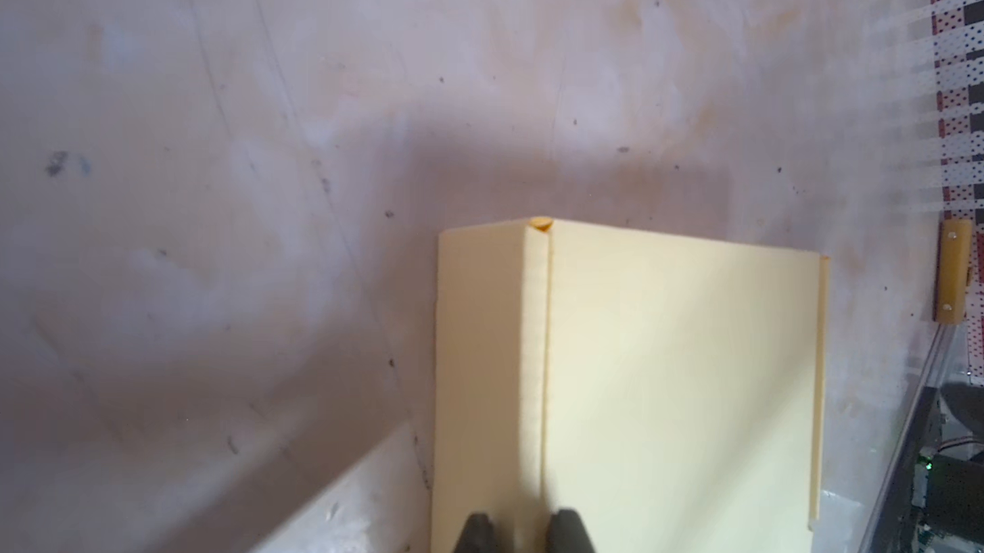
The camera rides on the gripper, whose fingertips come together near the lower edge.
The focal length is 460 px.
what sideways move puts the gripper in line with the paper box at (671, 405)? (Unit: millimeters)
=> 41 millimeters to the right
